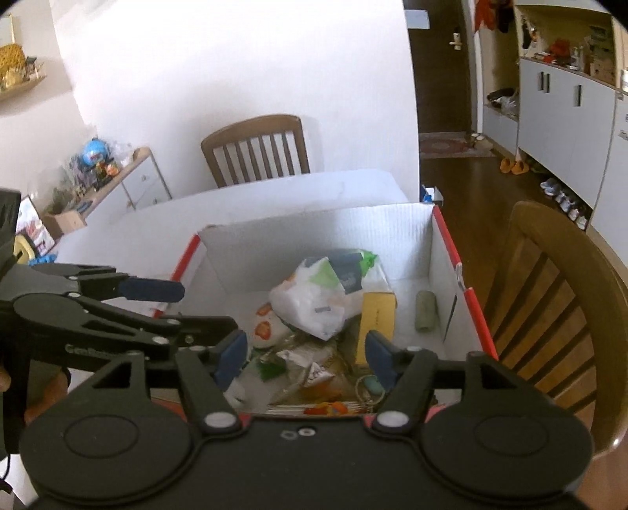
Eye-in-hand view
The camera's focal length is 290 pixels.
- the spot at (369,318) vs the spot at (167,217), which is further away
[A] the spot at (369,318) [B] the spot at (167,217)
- [B] the spot at (167,217)
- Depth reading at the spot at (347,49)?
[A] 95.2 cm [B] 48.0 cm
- [A] 95.2 cm
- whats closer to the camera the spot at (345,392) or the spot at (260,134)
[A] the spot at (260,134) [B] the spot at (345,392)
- [B] the spot at (345,392)
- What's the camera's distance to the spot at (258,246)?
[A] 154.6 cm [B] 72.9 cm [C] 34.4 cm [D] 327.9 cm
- [C] 34.4 cm
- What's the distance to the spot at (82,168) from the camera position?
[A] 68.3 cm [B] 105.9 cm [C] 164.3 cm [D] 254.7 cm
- [B] 105.9 cm
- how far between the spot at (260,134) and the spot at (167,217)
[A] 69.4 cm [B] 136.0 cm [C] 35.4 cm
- [A] 69.4 cm
